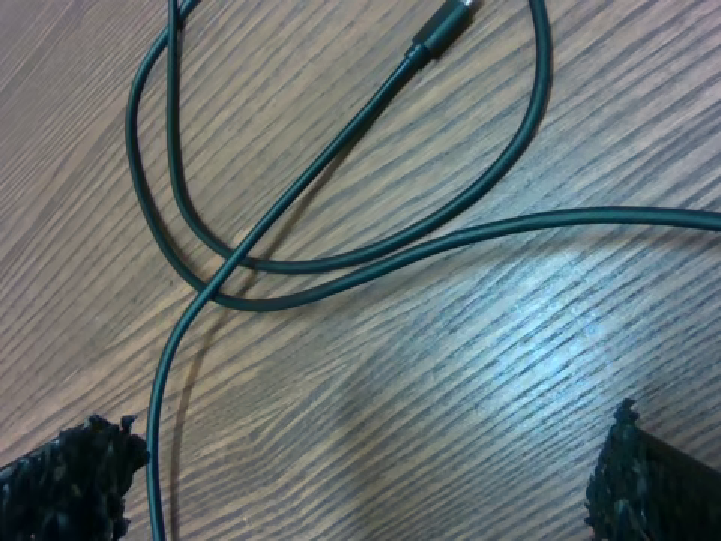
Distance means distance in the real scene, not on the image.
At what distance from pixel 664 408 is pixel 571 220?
0.06m

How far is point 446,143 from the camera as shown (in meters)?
0.17

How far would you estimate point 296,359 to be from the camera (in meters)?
0.18

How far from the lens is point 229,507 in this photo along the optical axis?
18.1 cm

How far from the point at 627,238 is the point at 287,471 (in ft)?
0.44

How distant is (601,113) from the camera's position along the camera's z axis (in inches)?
5.90

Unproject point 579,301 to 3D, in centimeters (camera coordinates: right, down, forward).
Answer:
(6.4, 0.9, 14.2)

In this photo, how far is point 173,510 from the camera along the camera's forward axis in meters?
0.19

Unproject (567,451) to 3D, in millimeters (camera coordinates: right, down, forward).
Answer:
(58, 51, 136)

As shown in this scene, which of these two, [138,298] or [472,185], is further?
[138,298]

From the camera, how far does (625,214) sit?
0.13 meters

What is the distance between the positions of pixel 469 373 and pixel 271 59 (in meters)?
0.16

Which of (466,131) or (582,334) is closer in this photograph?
(582,334)

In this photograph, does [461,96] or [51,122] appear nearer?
[461,96]

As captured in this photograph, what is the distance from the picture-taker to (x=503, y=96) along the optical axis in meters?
0.17

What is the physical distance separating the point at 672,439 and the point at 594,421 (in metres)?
0.02

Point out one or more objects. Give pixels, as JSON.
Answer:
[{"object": "cable", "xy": [645, 215]}]

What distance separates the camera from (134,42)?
0.27 meters
